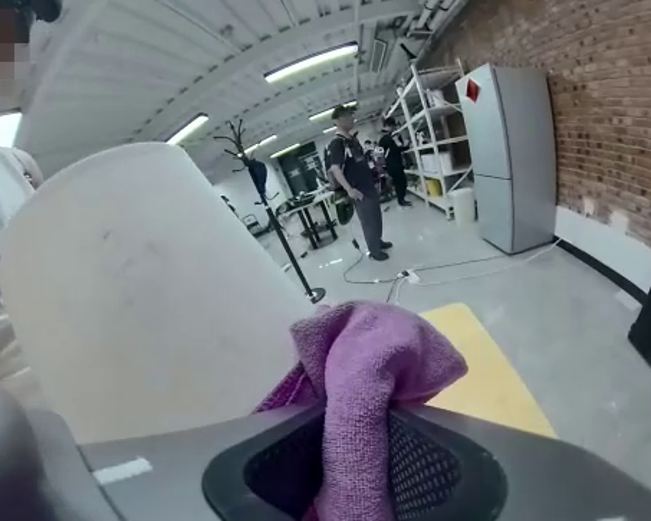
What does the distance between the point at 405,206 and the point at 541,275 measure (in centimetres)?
308.3

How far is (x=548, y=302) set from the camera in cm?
93.0

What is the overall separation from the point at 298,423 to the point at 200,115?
12.391ft

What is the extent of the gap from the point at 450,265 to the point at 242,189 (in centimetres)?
486.9

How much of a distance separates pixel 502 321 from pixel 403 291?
0.808 meters

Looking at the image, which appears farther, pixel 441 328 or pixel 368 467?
pixel 441 328

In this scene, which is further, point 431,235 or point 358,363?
point 431,235

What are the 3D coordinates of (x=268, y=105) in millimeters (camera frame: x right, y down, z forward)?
(-1142, -2946, 3790)

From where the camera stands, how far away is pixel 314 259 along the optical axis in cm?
324.9

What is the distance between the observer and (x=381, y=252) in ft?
7.780

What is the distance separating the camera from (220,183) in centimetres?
504.3

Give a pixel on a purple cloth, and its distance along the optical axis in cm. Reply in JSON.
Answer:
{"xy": [362, 406], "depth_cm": 7.7}

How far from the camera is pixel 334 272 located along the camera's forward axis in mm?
2567

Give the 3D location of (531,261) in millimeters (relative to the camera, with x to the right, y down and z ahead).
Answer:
(1646, -55, 1312)

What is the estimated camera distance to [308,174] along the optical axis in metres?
5.049

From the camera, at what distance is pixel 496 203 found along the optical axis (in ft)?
4.877

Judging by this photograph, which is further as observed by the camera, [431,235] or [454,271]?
[431,235]

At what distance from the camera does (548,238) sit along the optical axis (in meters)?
1.352
